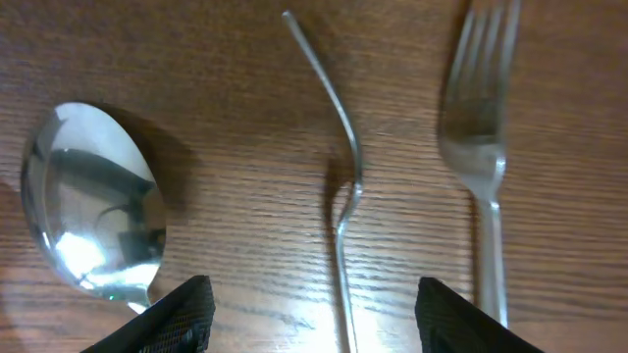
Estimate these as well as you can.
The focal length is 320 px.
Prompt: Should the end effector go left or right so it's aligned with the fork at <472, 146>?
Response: Right, no doubt.

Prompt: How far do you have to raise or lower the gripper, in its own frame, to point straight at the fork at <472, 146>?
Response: The gripper should go 3.0 centimeters up.

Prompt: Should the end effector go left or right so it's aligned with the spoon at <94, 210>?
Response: Left, no doubt.

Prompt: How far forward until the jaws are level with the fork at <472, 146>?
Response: Estimated 4.5 centimeters.

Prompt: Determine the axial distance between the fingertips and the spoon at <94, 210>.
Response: 2.2 centimeters.

